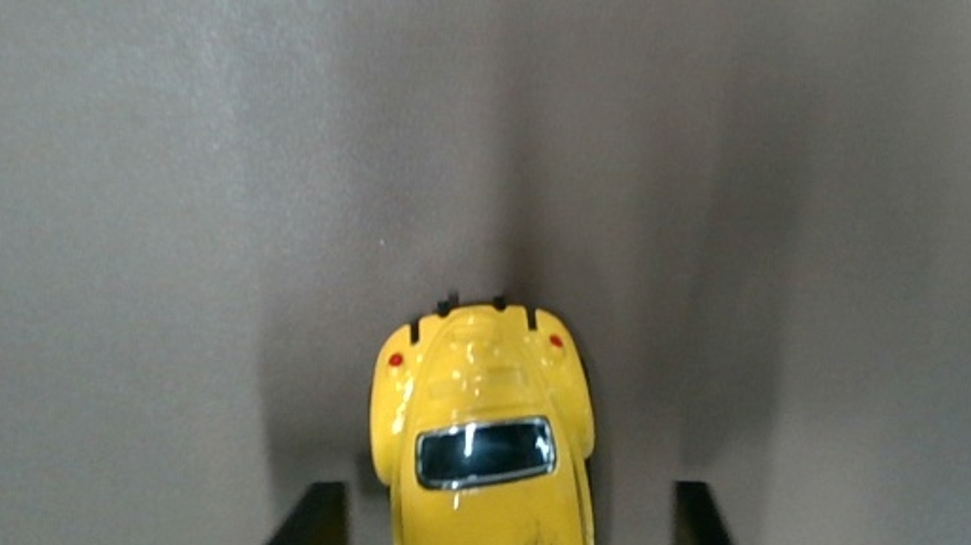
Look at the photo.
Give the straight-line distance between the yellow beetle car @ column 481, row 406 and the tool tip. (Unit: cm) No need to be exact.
Around 4 cm to the yellow beetle car @ column 481, row 406.

